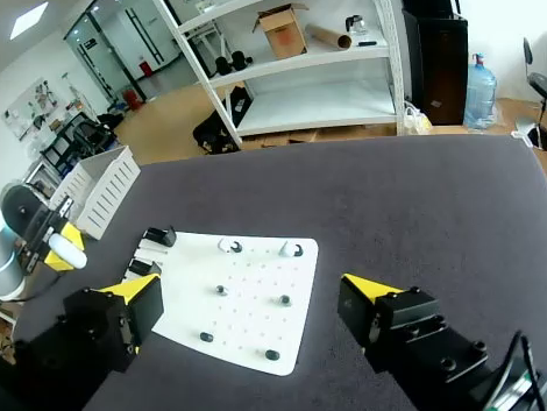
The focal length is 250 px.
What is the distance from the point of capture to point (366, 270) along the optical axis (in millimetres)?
249

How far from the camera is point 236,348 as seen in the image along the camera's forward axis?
0.764 feet

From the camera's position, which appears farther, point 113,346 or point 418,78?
point 418,78

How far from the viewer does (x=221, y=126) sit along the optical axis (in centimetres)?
176.7

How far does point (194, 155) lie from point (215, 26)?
1076 mm

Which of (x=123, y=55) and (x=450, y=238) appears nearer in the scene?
(x=450, y=238)

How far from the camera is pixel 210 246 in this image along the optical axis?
33.4cm

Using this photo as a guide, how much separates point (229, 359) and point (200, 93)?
10.766 feet

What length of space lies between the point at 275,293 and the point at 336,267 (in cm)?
7.4

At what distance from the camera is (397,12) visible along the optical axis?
3.401 feet

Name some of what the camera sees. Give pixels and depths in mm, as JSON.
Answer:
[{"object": "board", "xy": [250, 324], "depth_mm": 247}]

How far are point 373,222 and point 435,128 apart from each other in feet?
4.697

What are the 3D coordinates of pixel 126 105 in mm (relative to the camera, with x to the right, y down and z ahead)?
(-2845, -1934, 3881)

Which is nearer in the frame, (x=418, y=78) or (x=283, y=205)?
(x=283, y=205)

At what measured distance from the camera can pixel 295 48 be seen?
1.119m

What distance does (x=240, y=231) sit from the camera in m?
0.341

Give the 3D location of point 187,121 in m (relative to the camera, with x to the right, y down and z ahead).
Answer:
(-0.934, -0.920, 2.484)

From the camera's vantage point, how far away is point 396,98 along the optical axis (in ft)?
3.742
